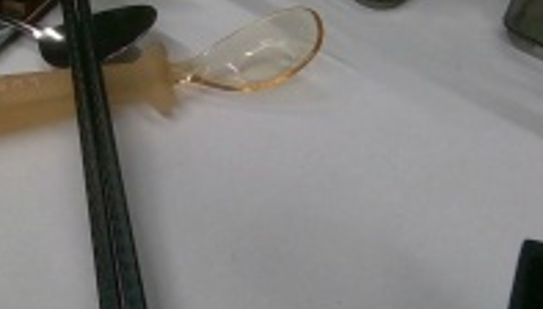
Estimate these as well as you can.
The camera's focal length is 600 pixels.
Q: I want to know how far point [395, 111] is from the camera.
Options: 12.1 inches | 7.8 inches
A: 7.8 inches
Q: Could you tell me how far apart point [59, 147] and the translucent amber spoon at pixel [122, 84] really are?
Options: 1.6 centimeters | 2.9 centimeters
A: 2.9 centimeters
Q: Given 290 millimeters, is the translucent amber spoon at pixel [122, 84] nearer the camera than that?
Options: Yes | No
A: Yes
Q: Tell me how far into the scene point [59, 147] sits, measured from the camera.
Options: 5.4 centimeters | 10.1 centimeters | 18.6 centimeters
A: 18.6 centimeters
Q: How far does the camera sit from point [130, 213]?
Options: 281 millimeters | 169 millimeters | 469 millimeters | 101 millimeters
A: 169 millimeters
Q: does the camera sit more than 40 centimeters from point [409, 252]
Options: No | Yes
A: No
